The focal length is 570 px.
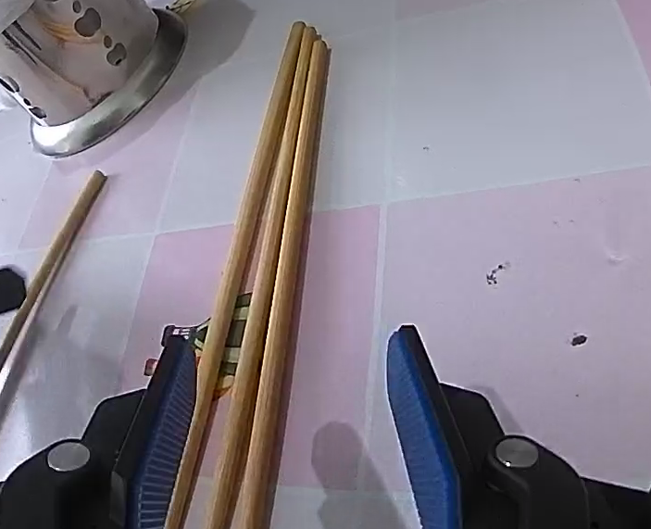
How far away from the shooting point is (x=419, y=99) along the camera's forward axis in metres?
0.211

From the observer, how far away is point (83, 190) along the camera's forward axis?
0.263 meters

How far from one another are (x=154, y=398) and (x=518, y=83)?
16.9 centimetres

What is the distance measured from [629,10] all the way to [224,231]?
18.8cm

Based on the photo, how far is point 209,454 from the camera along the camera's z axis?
0.566ft

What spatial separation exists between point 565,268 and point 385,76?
114mm

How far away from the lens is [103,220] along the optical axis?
25.3 centimetres

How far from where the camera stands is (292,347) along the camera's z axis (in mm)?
181

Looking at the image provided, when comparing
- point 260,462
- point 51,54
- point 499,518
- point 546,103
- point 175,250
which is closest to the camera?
point 499,518

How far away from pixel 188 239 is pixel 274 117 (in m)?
0.062

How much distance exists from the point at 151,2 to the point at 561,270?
33.0 cm

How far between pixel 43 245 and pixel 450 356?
208 mm

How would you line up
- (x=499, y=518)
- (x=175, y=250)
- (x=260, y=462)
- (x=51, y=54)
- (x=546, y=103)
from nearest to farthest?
(x=499, y=518)
(x=260, y=462)
(x=546, y=103)
(x=175, y=250)
(x=51, y=54)

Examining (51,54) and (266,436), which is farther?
(51,54)

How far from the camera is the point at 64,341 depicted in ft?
0.732

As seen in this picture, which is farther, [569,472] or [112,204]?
[112,204]

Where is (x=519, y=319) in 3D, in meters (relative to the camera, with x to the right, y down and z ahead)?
(0.056, 0.016, 0.156)

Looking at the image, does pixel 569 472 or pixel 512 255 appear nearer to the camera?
pixel 569 472

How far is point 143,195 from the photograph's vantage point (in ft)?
0.816

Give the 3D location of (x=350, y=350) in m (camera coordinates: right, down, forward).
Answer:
(0.008, 0.026, 0.173)

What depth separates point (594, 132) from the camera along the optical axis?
17.4 centimetres

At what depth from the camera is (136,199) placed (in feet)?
0.820

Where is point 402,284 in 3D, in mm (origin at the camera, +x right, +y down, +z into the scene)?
(24, 6, 177)
